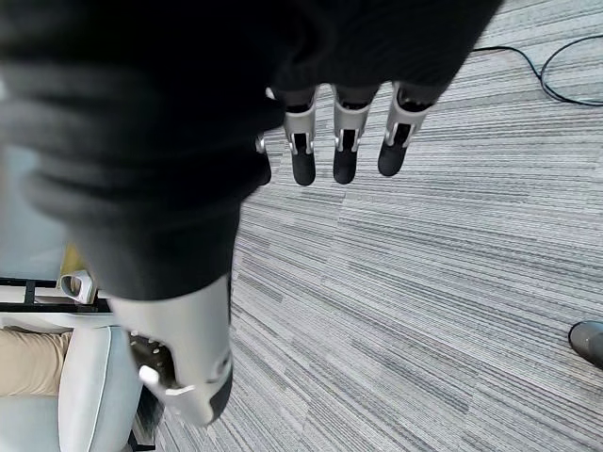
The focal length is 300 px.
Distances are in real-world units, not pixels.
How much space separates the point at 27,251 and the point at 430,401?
1274 mm

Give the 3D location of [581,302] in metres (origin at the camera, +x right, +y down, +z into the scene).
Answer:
(0.458, 0.097, 0.458)

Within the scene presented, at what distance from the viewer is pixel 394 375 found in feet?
2.124

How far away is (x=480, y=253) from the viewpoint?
572 millimetres

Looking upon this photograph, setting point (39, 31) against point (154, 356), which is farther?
point (154, 356)

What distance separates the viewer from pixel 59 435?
125.9 cm

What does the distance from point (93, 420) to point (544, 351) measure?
146.8 centimetres

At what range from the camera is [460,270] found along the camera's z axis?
59.3 centimetres

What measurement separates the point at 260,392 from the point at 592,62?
1.098 metres

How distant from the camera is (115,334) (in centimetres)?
122.3

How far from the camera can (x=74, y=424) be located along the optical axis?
3.778ft

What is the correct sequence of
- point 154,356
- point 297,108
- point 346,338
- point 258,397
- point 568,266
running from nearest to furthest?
point 154,356 < point 297,108 < point 568,266 < point 346,338 < point 258,397

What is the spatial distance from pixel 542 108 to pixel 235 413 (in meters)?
1.159

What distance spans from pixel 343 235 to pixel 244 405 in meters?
0.661

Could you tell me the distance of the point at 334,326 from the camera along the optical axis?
0.785 m

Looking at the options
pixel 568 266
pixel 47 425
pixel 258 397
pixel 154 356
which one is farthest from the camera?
pixel 47 425

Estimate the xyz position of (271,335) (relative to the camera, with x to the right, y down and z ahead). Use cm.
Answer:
(-5.5, 30.8, 95.3)

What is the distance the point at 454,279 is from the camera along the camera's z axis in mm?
596

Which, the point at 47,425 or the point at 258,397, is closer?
the point at 258,397

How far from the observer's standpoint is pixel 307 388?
812 mm

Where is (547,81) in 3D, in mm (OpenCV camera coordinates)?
(476, -294, 537)

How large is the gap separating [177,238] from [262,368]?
3.273 ft

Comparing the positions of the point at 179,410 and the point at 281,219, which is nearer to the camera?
the point at 179,410
